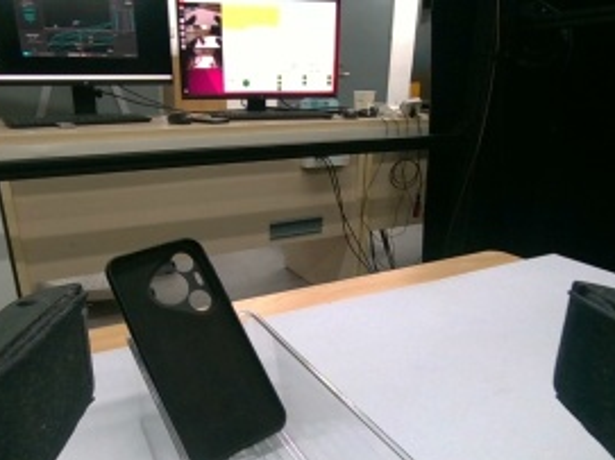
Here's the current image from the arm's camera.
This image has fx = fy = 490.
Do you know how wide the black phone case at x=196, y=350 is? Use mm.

77

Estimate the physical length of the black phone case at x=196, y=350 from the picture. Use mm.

164

